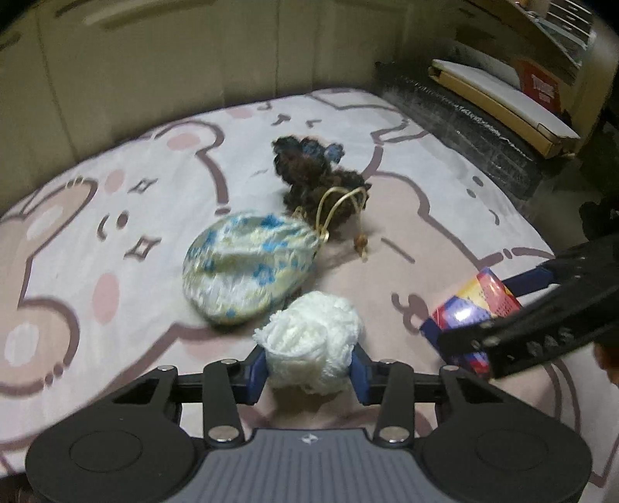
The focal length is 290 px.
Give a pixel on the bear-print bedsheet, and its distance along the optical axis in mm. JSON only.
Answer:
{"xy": [115, 216], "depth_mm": 247}

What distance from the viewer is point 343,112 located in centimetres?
39.7

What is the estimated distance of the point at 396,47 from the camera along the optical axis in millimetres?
417

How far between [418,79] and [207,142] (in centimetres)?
36.1

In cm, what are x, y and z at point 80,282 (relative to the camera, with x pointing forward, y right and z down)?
(20.2, -20.7, 0.0)

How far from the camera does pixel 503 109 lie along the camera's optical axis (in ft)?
0.930

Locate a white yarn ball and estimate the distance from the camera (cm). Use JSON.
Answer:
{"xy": [313, 348], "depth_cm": 13.1}

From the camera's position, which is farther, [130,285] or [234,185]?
[234,185]

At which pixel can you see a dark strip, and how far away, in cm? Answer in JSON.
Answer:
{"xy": [464, 116], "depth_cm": 33.0}

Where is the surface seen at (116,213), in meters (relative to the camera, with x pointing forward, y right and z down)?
(0.249, -0.203, -0.073)

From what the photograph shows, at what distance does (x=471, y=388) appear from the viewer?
0.262 ft

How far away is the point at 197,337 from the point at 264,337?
71 mm

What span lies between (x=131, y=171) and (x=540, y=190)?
57.0cm

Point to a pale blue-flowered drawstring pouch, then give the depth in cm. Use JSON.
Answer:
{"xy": [247, 271], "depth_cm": 18.5}

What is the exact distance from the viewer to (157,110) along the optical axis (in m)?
0.338

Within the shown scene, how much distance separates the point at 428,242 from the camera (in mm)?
252

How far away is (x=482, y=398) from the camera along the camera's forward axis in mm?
75

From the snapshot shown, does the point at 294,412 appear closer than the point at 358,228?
Yes

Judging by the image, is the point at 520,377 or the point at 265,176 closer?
the point at 520,377

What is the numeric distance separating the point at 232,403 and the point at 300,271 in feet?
0.408

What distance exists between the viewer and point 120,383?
161 mm

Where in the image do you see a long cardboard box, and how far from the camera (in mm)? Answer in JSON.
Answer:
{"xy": [503, 97], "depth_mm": 278}
